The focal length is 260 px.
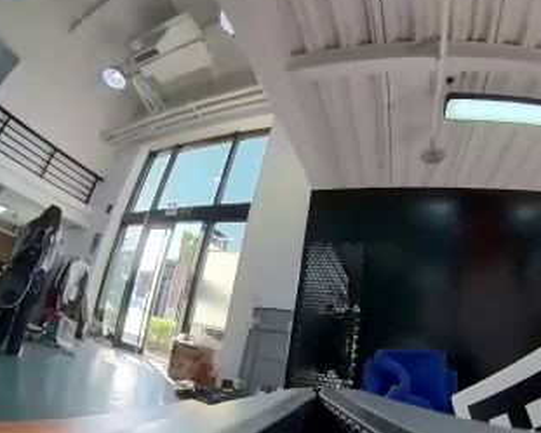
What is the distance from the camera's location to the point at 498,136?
190.0 centimetres

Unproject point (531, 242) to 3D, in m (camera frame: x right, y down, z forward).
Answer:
(0.263, 0.016, 0.191)

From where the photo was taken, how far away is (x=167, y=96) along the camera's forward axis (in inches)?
238.07

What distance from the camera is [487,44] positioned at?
1.287 metres

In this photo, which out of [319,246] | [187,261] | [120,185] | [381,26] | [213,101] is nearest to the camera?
[319,246]

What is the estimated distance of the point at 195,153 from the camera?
5.920 meters

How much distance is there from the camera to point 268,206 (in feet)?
12.966

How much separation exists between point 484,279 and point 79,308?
6.376m

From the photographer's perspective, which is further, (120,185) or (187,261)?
(120,185)

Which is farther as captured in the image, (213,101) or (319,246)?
(213,101)

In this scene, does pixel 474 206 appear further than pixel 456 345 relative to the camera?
Yes

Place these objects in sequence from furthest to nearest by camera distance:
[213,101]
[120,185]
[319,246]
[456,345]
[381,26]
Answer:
1. [120,185]
2. [213,101]
3. [381,26]
4. [319,246]
5. [456,345]

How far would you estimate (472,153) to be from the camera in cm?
219.3

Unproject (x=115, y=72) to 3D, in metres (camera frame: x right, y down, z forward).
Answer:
(-3.160, -2.965, 4.913)

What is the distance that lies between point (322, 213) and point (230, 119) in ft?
17.675

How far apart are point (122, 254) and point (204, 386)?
3692 mm

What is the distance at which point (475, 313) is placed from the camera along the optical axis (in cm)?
18.8

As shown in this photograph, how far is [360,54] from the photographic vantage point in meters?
1.610

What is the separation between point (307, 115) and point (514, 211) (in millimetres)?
2100

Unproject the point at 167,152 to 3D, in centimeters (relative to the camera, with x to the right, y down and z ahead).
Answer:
(-248.5, -158.2, 639.8)

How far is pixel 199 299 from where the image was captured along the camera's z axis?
4.180m

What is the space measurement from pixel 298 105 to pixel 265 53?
0.489 meters

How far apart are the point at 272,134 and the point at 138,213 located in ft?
11.127
